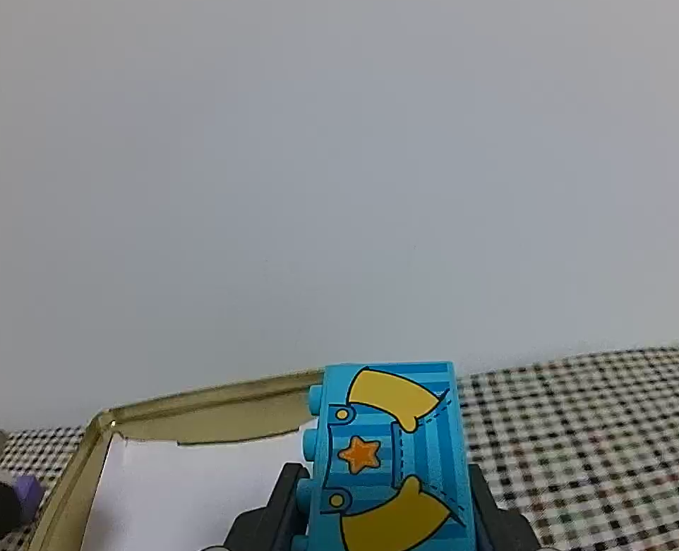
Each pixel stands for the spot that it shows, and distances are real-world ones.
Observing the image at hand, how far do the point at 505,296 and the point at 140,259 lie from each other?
0.287m

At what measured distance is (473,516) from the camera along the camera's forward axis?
0.087 meters

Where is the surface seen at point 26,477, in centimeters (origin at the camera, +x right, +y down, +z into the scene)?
(-25.7, 14.2, 25.3)

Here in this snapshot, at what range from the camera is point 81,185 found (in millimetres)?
301

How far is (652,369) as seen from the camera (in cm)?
29.8

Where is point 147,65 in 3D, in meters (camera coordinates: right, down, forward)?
(-0.141, -0.160, 0.272)

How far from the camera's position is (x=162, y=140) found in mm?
291

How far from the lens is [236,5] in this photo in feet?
0.846

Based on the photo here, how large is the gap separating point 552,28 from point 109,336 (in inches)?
16.83

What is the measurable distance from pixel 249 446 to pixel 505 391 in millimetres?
196

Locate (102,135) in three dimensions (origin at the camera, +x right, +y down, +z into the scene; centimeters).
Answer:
(-18.1, -11.6, 28.9)

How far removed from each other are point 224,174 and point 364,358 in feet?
0.582

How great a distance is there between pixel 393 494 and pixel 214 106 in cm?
27.6

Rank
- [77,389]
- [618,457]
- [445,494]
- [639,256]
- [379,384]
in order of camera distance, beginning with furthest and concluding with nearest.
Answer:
[77,389] > [639,256] > [618,457] > [379,384] > [445,494]

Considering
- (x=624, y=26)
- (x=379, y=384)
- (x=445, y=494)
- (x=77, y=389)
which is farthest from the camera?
(x=77, y=389)

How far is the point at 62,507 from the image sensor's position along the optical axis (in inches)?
7.24

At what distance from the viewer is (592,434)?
0.242 m

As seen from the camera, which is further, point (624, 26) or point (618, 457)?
point (624, 26)

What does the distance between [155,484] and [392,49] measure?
32.8 cm

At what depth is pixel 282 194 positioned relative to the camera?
0.304 metres

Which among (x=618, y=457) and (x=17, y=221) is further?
(x=17, y=221)

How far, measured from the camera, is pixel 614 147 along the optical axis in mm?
280

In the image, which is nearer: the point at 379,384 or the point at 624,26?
the point at 379,384
